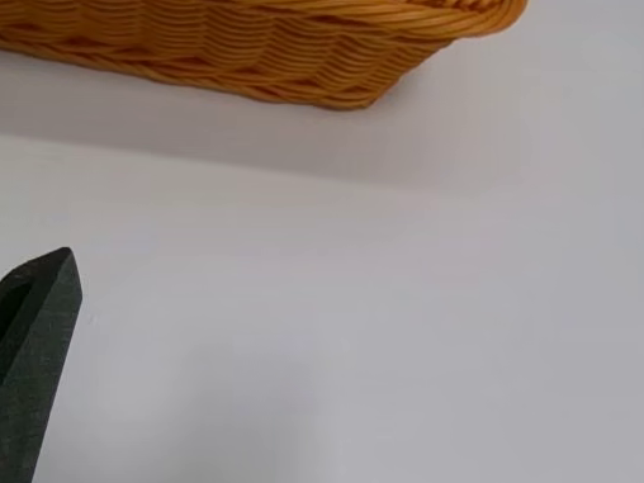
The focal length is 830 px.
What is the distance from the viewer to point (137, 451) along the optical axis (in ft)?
0.90

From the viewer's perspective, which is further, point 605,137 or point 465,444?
point 605,137

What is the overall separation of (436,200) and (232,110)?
9.9cm

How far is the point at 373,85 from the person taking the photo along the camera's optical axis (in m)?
0.37

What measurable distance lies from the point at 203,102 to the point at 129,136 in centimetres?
3.9

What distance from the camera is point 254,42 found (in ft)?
1.09

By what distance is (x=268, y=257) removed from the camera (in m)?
0.33

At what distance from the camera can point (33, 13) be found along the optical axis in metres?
0.33

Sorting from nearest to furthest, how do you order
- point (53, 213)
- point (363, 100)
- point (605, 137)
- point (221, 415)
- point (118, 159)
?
point (221, 415), point (53, 213), point (118, 159), point (363, 100), point (605, 137)

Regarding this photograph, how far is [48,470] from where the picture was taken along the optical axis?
264 mm

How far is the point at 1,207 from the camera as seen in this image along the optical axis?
31.7cm

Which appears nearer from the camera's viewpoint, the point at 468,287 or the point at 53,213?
the point at 53,213

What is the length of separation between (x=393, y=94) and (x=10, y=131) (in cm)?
17.5

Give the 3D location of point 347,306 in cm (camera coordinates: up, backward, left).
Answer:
(-2.6, -32.7, -1.0)

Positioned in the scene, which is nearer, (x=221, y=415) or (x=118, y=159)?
(x=221, y=415)

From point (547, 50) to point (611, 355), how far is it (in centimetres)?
18.3

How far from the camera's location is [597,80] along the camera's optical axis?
1.460ft

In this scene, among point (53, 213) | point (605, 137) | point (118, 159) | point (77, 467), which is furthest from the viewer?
point (605, 137)

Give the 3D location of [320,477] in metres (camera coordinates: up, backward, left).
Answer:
(-0.083, -0.284, 0.001)

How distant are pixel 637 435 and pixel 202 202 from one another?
19.9 cm

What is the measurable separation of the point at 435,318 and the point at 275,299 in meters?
0.07

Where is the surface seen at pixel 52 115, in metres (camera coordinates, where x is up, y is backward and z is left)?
(0.052, -0.348, 0.112)

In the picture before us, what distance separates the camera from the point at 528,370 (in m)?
0.33
